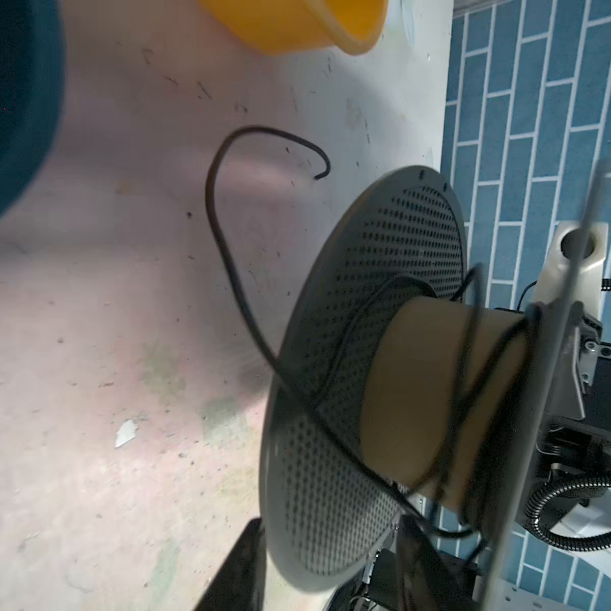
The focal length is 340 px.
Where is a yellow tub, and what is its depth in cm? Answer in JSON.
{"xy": [282, 26], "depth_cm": 16.3}
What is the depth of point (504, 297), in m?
0.613
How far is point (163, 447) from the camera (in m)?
0.185
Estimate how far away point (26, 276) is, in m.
0.126
